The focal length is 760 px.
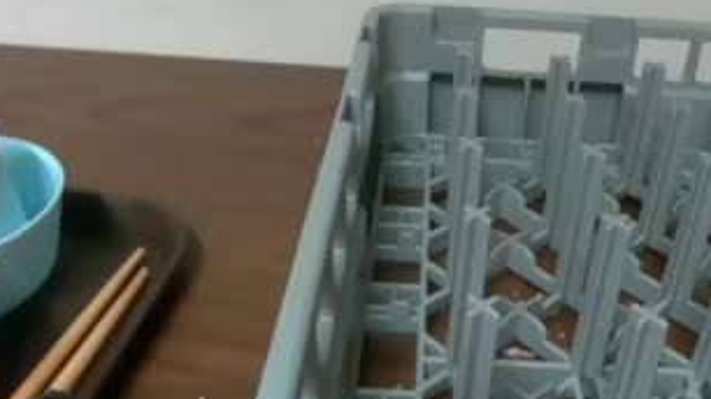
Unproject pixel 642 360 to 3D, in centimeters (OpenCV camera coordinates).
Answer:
(8.9, 5.0, 22.7)

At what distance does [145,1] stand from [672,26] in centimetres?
38.8

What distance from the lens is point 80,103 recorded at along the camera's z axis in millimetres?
543

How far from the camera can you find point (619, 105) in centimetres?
42.6

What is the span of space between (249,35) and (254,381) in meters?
0.339

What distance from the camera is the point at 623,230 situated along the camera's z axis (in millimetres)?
267

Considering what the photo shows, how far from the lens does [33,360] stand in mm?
329

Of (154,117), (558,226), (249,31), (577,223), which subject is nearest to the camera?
(577,223)

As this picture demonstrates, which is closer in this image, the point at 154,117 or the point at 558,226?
the point at 558,226

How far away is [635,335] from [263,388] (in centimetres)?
11.4

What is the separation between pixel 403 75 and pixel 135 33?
26.8 centimetres

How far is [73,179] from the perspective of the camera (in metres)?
0.461

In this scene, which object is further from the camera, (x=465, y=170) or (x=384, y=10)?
(x=384, y=10)

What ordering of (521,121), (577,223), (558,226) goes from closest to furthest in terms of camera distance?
1. (577,223)
2. (558,226)
3. (521,121)

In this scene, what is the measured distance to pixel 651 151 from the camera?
42.7 centimetres

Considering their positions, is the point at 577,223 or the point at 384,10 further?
the point at 384,10

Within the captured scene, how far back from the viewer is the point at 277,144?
49.7cm

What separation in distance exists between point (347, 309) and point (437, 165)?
173 mm

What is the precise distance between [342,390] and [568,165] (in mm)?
176

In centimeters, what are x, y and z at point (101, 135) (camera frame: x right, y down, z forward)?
(-16.1, -4.1, 50.5)

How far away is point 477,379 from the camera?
23.8cm

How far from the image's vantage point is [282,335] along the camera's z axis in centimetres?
20.6

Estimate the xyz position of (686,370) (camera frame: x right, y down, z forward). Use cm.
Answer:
(14.1, 7.3, 30.8)
